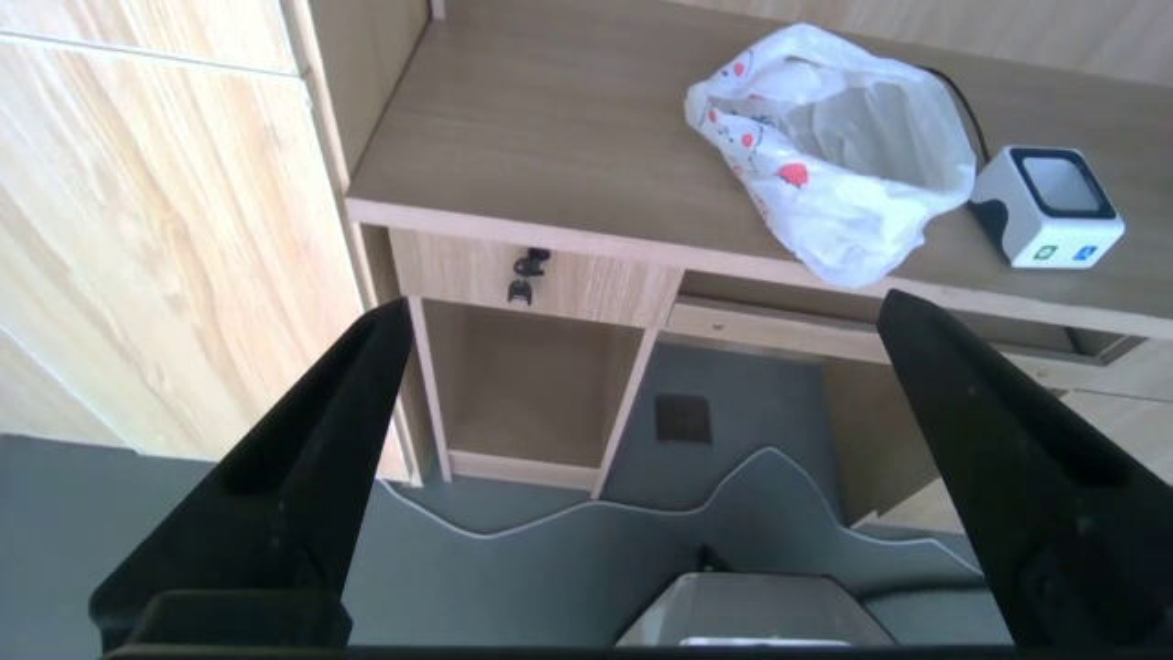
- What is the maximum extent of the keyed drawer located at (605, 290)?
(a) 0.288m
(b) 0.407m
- a
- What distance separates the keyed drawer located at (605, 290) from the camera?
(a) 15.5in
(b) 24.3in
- b
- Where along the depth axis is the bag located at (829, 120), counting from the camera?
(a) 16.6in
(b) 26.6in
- b
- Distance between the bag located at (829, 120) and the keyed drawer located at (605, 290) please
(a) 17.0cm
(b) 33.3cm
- b
